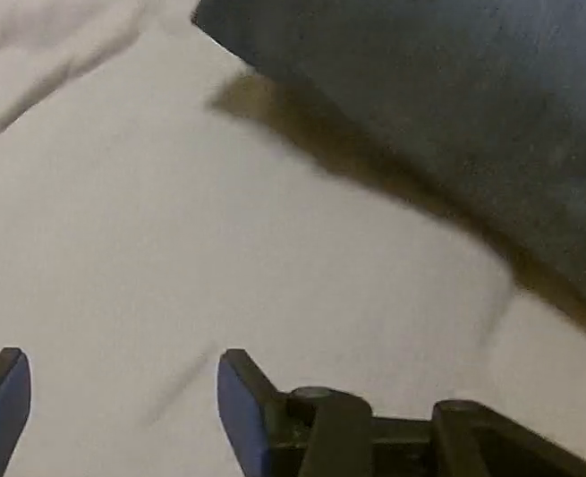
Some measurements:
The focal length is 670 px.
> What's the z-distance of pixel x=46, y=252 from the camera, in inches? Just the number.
11
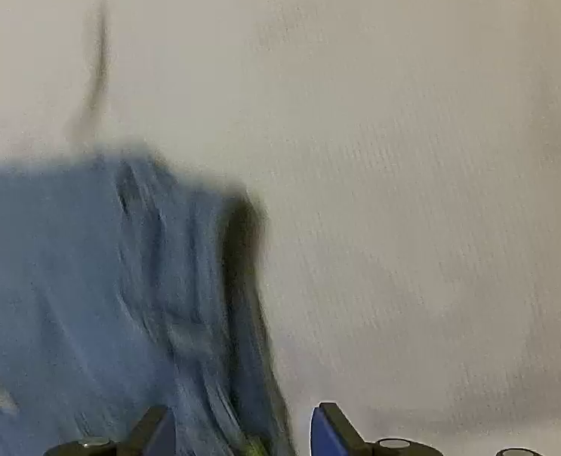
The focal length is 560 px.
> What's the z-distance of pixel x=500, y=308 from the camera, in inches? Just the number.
11
